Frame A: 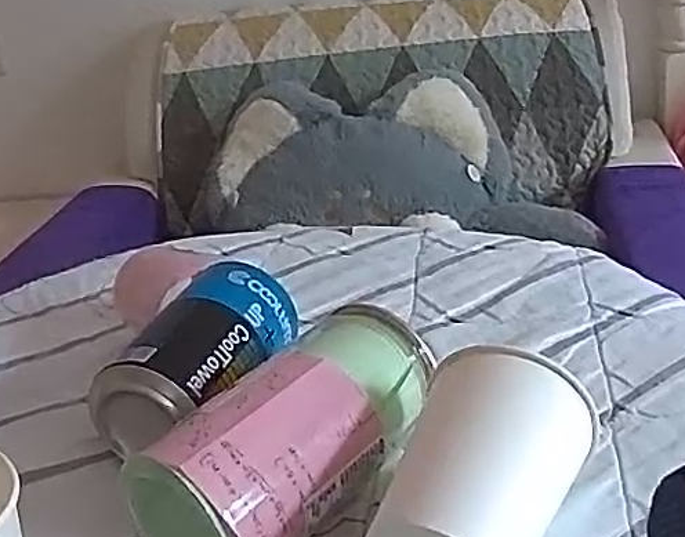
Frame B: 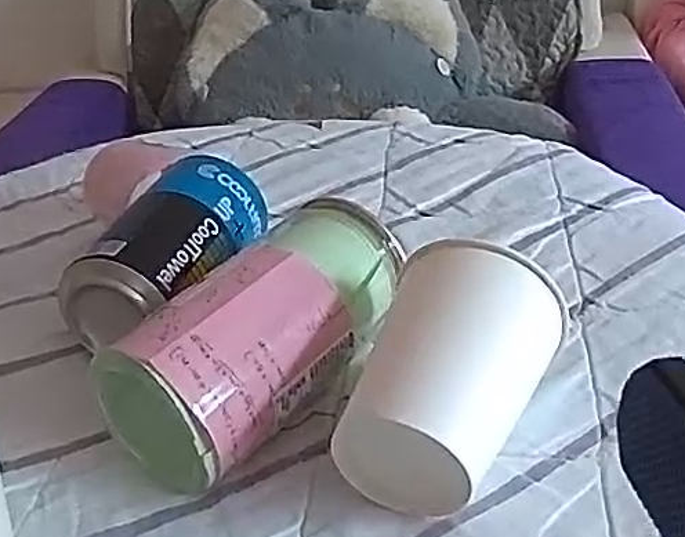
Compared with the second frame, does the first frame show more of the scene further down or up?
up
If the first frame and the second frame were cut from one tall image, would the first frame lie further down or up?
up
